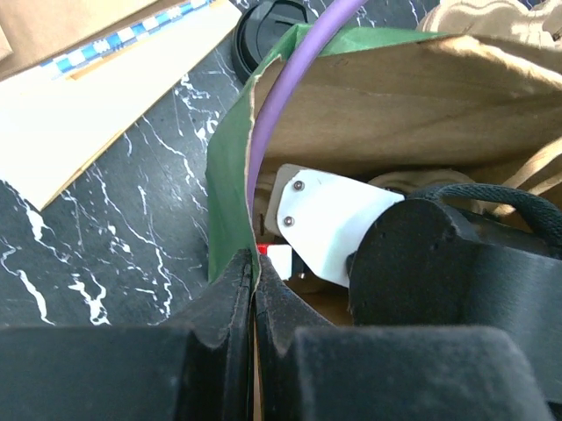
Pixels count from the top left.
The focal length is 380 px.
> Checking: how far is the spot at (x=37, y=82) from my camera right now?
308 mm
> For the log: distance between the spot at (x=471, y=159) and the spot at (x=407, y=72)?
87 mm
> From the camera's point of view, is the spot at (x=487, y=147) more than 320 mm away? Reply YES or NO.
NO
